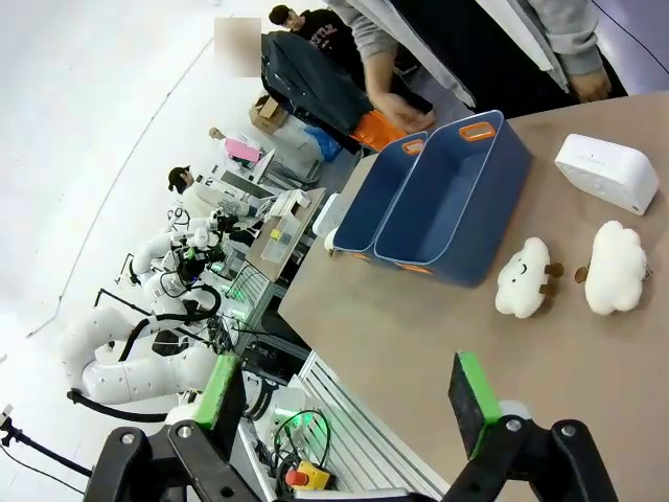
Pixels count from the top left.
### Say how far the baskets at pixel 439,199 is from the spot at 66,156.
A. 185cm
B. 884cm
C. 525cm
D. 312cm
C

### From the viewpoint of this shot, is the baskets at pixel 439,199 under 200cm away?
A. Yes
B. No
A

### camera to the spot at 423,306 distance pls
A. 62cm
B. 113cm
A

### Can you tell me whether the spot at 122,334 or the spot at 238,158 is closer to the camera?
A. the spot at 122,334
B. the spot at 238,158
A

